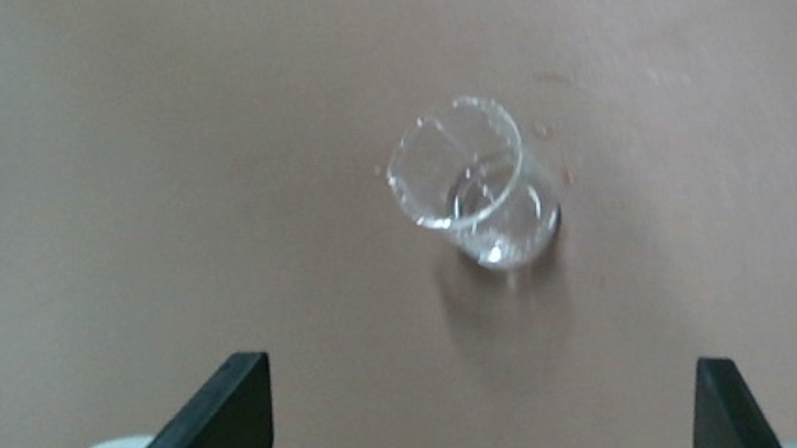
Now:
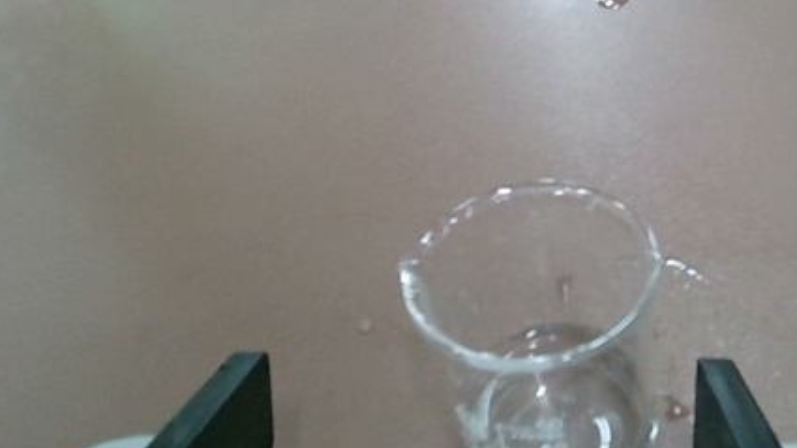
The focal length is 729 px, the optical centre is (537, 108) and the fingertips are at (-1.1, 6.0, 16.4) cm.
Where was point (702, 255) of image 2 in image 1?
[581, 64]
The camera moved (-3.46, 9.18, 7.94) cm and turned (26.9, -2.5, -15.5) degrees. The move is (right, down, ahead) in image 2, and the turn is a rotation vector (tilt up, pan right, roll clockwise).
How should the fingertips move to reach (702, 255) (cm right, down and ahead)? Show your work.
In image 1: (581, 64)
Lens distortion: small
Without the rotation = (581, 64) rotated by (-26.9, 2.5, 15.5) degrees = (580, 440)
Shift in y = 440 − 255 = 185 px
Pixels from centre = 440 − 108 = 332 px
Depth = (focal length × move down − pixels from centre × move ahead) ÷ shift = (729 × 9.18 − 332 × 7.94) ÷ 185 = (6692.22 − 2636.08) ÷ 185 = 4056.14 ÷ 185 = 21.9 cm
Right of the camera = (x − centre x) × depth ÷ focal length = (702 − 537) × 21.9 ÷ 729 = 5.0 cm
Down from the camera = (y − centre y) × depth ÷ focal length = (255 − 108) × 21.9 ÷ 729 = 4.4 cm
From the fingertips = (right, down, depth) − fingertips = (5.0, 4.4, 21.9) − (-1.1, 6.0, 16.4) = (6.1, -1.6, 5.5) cm
Between the fingers? no
